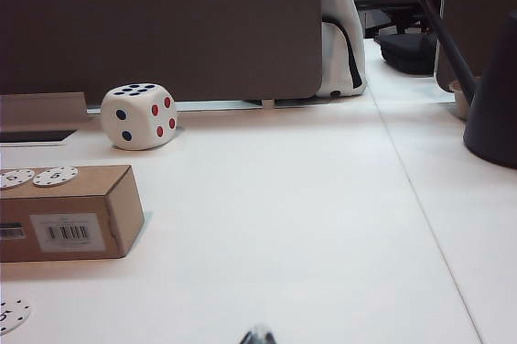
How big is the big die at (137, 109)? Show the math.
True span ≈ 10.5 cm
Edge pixels: (134, 83), (143, 149)
Span in pixels = sqrt((143 - 134)^2 + (149 - 83)^2) = 67 px
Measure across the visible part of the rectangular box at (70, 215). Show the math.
True span ≈ 7.2 cm
Edge pixels: (69, 181), (72, 259)
Span in pixels = sqrt((72 - 69)^2 + (259 - 181)^2) = 78 px
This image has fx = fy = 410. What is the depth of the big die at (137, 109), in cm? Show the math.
Distance = focal length * true span / span in pixels = 410 * 10.5 / 67 = 64.3 cm
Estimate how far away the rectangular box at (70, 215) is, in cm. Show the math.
Distance = focal length * true span / span in pixels = 410 * 7.2 / 78 = 37.8 cm
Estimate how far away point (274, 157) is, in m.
0.580
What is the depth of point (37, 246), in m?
0.383
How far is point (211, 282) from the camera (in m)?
0.354
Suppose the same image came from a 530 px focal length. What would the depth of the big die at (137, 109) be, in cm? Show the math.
Distance = focal length * true span / span in pixels = 530 * 10.5 / 67 = 83.1 cm
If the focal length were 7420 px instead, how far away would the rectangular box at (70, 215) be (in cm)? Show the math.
Distance = focal length * true span / span in pixels = 7420 * 7.2 / 78 = 684.9 cm
